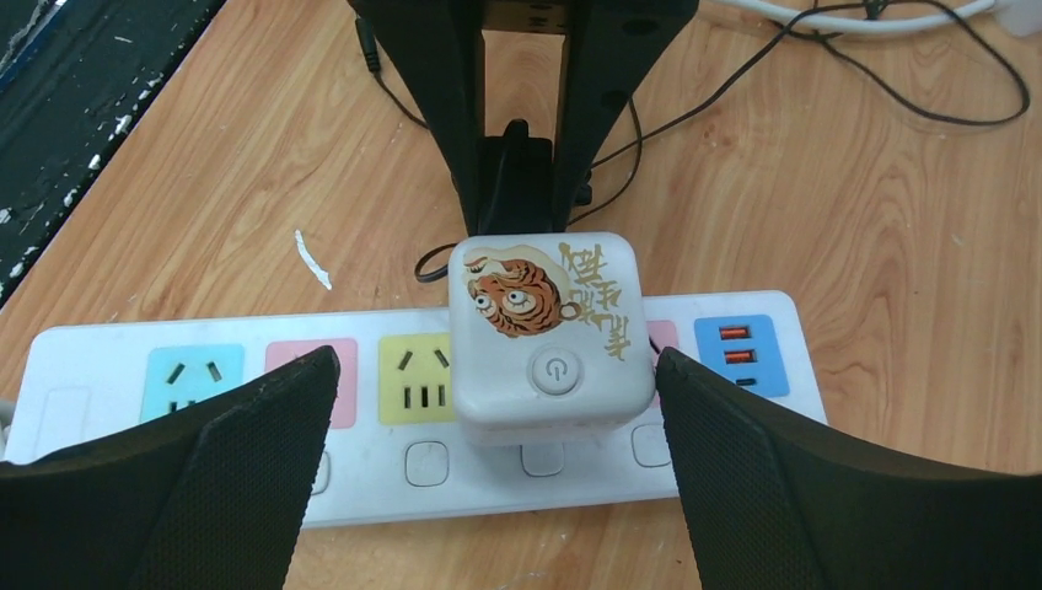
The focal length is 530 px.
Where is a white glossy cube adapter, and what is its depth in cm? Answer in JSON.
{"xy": [552, 347], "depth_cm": 14.4}
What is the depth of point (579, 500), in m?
0.191
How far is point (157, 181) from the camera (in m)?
0.248
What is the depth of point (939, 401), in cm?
24.6
